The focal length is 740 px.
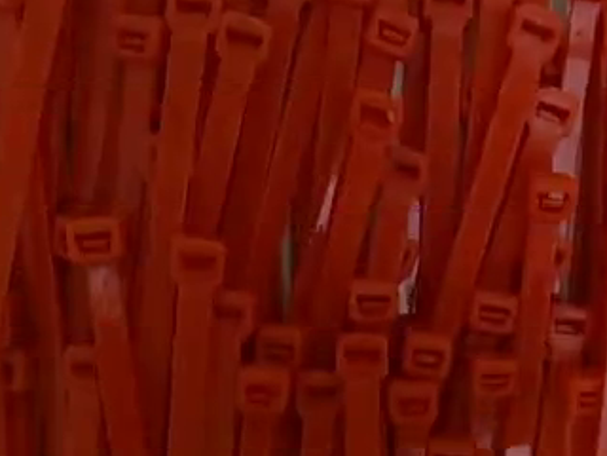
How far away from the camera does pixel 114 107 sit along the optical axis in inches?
5.51

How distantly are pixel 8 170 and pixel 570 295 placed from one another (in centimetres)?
10.4

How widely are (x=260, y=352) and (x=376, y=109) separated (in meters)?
0.049

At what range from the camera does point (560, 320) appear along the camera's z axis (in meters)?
0.137

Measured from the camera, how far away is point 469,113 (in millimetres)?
139

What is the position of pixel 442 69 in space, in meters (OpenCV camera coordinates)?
(0.026, -0.030, 0.138)

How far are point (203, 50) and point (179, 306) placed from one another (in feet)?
0.148

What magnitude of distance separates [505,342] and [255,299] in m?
0.048

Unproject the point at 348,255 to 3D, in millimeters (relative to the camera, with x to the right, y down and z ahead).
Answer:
(8, 5, 138)

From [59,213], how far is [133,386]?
0.034m

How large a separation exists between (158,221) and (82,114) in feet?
0.077

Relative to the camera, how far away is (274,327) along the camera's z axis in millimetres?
139

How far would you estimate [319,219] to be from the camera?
140mm

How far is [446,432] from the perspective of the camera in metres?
0.139

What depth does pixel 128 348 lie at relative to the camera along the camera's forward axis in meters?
0.138

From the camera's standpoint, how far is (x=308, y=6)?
14.0cm

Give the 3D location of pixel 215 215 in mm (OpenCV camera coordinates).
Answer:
(-15, -2, 138)

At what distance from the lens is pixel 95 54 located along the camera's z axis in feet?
0.459
